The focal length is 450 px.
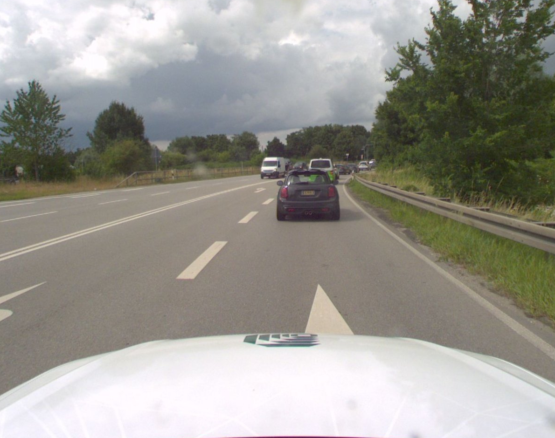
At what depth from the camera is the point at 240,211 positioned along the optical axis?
49.6 feet

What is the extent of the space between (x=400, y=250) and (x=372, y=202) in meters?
9.63

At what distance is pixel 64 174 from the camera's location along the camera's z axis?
137ft

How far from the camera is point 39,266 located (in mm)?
7104

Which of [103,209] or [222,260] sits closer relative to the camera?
[222,260]

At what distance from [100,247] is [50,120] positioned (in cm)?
3657

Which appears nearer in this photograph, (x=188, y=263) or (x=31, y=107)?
(x=188, y=263)

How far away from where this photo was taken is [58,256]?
25.8 ft

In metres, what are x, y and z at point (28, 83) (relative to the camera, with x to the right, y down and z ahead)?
(-21.55, -11.60, 37.80)

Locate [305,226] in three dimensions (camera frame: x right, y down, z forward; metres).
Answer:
(0.66, 0.16, 11.20)

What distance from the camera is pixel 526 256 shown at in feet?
19.1

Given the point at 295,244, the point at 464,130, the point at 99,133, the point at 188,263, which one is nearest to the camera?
the point at 188,263

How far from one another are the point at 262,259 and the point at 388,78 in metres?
11.3

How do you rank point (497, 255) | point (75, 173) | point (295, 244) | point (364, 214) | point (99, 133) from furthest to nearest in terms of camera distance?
point (99, 133) > point (75, 173) > point (364, 214) > point (295, 244) > point (497, 255)

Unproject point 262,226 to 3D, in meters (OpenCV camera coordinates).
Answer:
(-0.40, 0.16, 11.41)

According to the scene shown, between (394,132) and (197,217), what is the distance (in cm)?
3493

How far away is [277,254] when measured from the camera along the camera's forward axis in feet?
25.6

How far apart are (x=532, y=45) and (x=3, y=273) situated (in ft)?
49.2

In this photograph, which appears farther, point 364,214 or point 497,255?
point 364,214

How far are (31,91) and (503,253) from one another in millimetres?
42201

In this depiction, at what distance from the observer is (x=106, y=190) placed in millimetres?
30334

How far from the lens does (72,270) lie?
6.83 metres

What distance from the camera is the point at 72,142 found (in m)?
41.7
